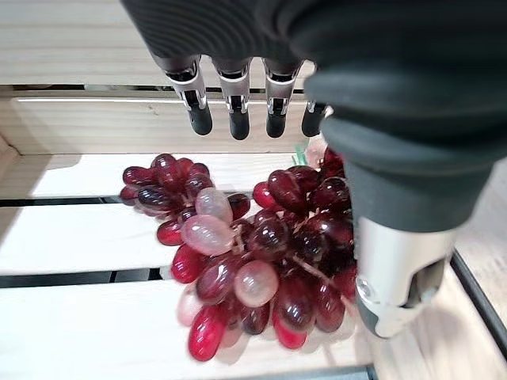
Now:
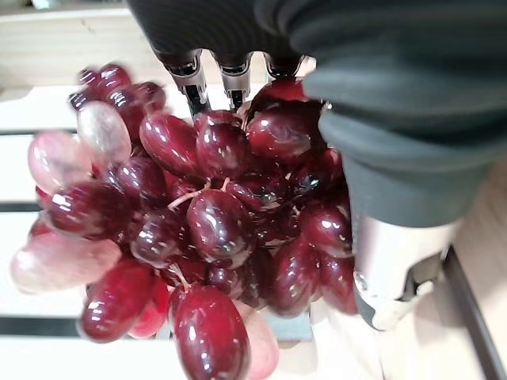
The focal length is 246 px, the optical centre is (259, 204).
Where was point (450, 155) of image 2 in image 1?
on the gripper
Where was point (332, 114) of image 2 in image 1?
on the gripper
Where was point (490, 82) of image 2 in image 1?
on the gripper
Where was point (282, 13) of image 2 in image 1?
on the gripper
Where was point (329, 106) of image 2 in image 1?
on the gripper
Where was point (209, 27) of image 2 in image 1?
on the gripper
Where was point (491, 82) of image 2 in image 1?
on the gripper
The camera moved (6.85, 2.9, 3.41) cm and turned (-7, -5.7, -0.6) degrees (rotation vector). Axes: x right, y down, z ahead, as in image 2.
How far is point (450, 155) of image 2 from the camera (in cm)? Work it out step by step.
Same point in image 1: it moves with the camera, so can't triangulate
Depth ≈ 5.1 cm
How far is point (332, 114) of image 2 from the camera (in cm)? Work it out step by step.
Same point in image 1: it moves with the camera, so can't triangulate
Depth ≈ 6.2 cm
